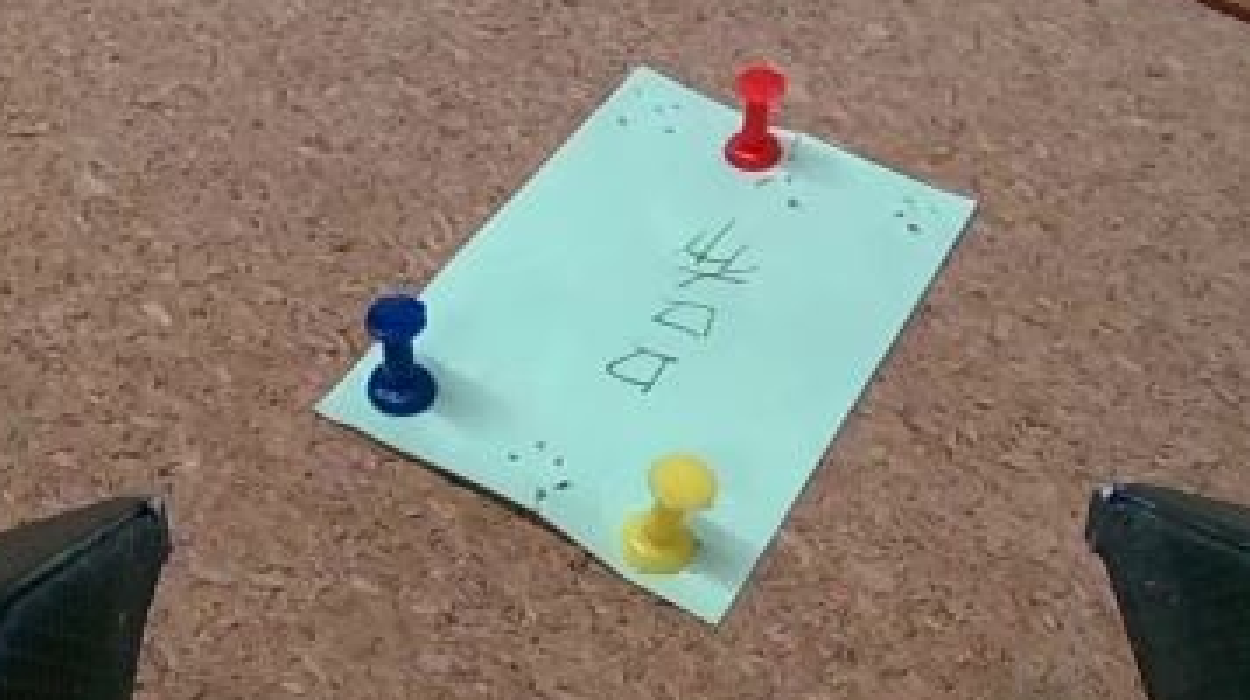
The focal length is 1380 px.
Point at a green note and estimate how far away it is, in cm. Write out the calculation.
Pixel: (653, 341)
Opposite edges: (494, 214), (842, 430)
Apparent size = √((842 - 494)² + (430 - 214)²) = 410 px
True size ≈ 5.1 cm
Distance = focal length × true size / apparent size = 1380 × 5.1 / 410 = 17.2 cm
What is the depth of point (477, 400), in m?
0.15
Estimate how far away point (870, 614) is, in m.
0.14
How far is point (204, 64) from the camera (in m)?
0.19
